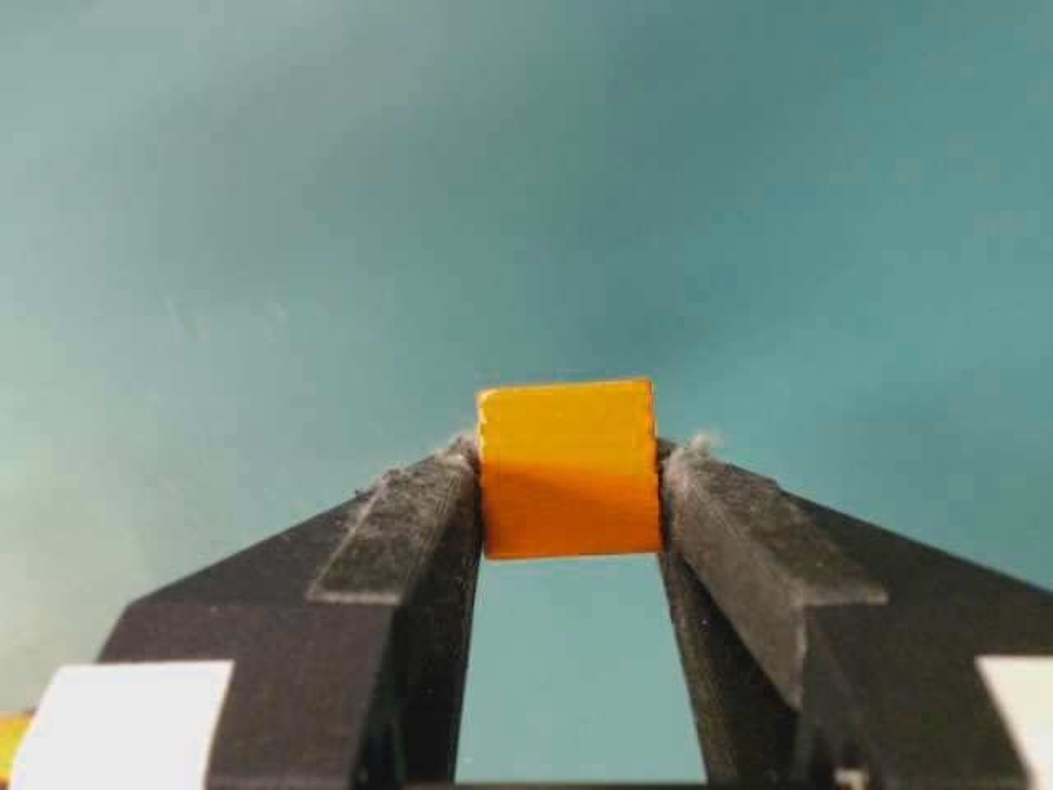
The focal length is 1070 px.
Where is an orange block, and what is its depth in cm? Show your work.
Pixel: (568, 451)
Edge pixels: (482, 474), (656, 464)
Span in pixels = sqrt((656 - 482)^2 + (474 - 464)^2) = 174 px
Real span ≈ 2.2 cm
Distance from the camera = focal length * real span / span in pixels = 1070 * 2.2 / 174 = 13.5 cm
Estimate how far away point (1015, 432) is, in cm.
24.2
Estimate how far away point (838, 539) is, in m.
0.107
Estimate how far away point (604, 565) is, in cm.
24.3
